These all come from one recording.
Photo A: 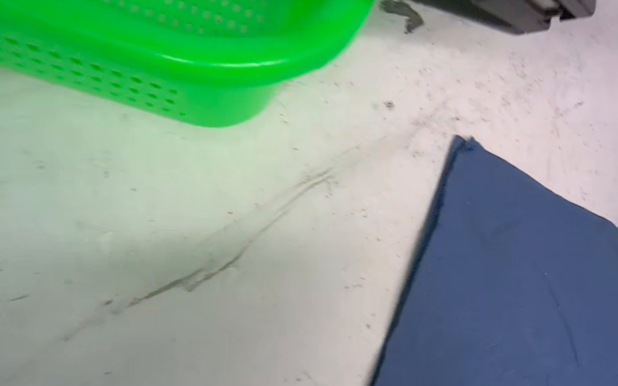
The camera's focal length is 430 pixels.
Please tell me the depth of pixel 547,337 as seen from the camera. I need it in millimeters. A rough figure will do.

approximately 228 mm

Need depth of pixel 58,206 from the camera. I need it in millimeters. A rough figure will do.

approximately 219 mm

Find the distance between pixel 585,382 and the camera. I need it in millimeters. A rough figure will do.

approximately 220 mm

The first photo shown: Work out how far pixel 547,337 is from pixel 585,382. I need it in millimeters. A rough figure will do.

approximately 33 mm

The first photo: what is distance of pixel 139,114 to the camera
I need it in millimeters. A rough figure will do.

approximately 243 mm

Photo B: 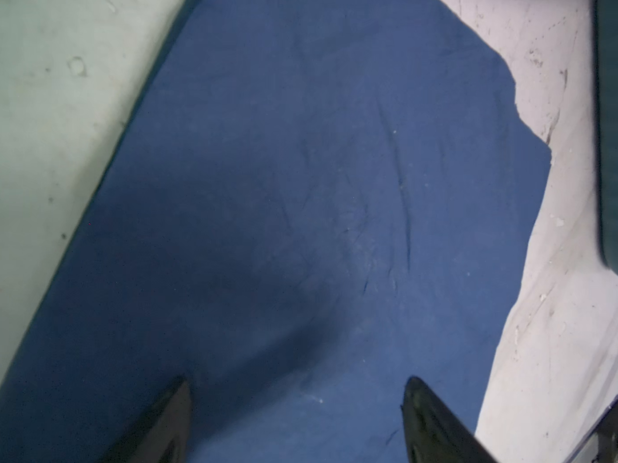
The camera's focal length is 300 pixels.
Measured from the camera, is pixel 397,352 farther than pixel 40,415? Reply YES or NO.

YES

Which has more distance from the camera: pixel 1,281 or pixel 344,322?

pixel 344,322

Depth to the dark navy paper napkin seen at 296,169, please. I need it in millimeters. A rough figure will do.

approximately 105 mm

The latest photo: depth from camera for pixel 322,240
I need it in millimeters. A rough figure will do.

approximately 113 mm

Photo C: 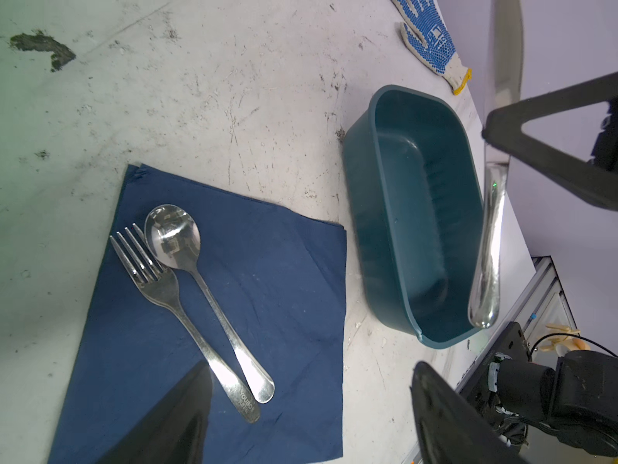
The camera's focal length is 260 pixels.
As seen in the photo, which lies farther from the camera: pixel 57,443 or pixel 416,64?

pixel 416,64

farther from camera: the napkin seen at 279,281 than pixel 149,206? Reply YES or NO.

YES

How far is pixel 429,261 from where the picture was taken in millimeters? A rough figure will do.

approximately 345 mm

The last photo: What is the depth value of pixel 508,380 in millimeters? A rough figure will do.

approximately 335 mm

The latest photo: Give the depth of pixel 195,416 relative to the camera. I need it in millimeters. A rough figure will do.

approximately 83 mm

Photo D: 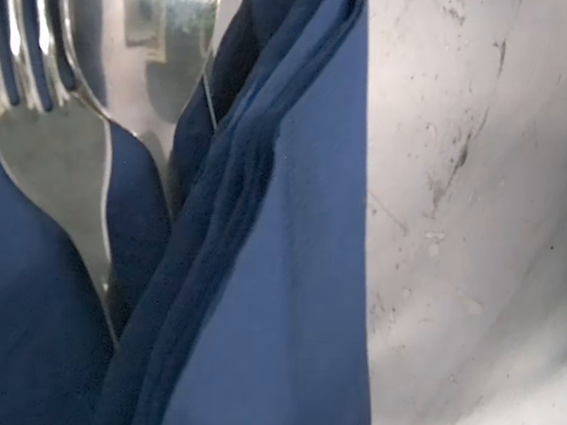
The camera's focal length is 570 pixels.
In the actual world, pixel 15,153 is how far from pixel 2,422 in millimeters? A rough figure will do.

approximately 47 mm

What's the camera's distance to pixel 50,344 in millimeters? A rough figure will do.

approximately 103 mm

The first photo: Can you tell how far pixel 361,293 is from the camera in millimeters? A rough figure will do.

approximately 223 mm

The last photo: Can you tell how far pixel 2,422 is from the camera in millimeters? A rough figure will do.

approximately 99 mm

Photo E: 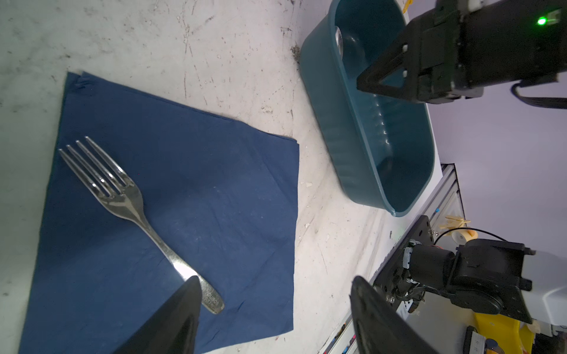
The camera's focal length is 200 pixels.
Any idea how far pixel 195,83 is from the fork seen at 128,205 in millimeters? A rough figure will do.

approximately 110 mm

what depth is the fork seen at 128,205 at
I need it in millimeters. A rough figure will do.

approximately 150 mm

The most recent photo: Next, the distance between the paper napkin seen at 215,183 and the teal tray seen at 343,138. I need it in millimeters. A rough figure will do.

approximately 149 mm

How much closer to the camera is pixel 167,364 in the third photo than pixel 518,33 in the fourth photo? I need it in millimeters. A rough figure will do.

36 mm

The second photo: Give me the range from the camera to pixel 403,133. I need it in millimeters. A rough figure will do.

approximately 125 mm

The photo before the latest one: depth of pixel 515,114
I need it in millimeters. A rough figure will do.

approximately 227 mm

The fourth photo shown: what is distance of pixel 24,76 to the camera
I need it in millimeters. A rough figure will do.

approximately 92 mm

